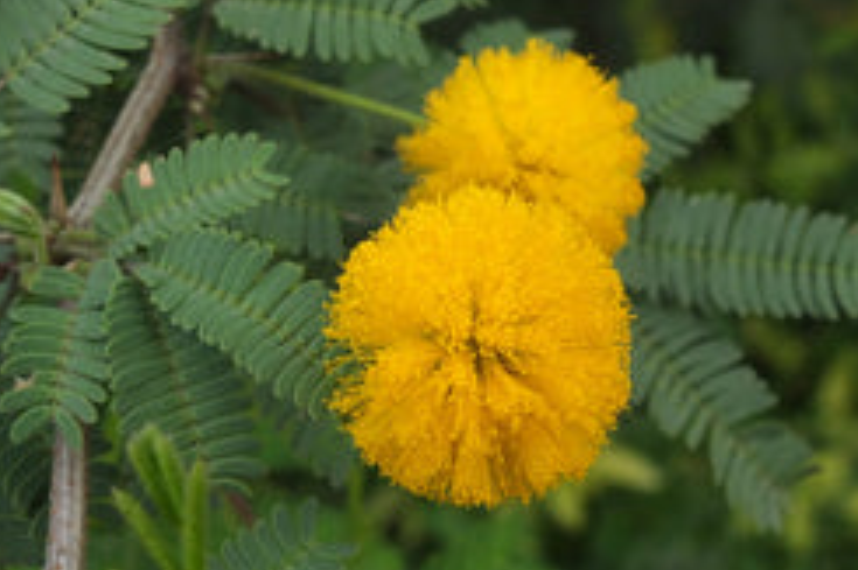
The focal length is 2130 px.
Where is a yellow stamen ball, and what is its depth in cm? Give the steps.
Position in the image: (481, 347)
Edge pixels: (464, 190), (499, 501)
Size in the image = √((499 - 464)² + (501 - 190)²) = 313 px
True size ≈ 1.3 cm
Distance = focal length · true size / size in the image = 2130 · 1.3 / 313 = 8.8 cm
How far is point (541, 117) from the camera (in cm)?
9.8
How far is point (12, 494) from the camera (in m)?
0.096
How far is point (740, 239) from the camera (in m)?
0.108
